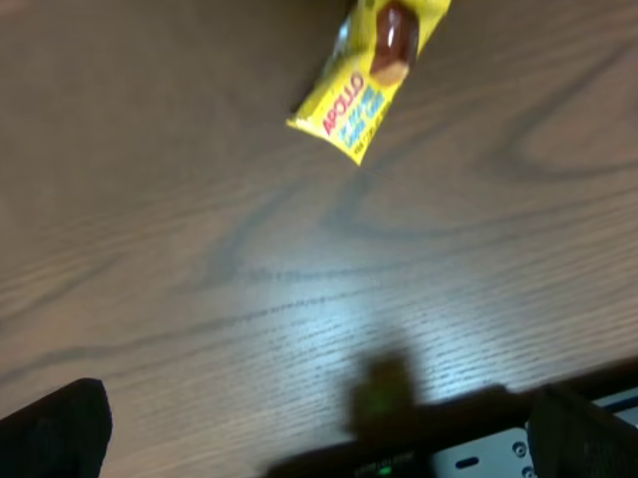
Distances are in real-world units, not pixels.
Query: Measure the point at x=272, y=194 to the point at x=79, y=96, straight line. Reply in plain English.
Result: The point at x=272, y=194 and the point at x=79, y=96 are 5.8 inches apart.
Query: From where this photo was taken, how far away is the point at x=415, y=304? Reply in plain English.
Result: The z-distance from the camera to the point at x=415, y=304 is 12.5 inches.
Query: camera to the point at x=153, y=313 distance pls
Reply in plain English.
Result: The camera sees the point at x=153, y=313 at a depth of 13.2 inches.
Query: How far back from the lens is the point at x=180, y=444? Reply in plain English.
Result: The point at x=180, y=444 appears at a camera distance of 13.9 inches.
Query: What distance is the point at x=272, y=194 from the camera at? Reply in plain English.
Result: The scene depth at the point at x=272, y=194 is 12.3 inches.
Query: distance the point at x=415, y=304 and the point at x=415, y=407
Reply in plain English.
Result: The segment joining the point at x=415, y=304 and the point at x=415, y=407 has a length of 3.1 inches.
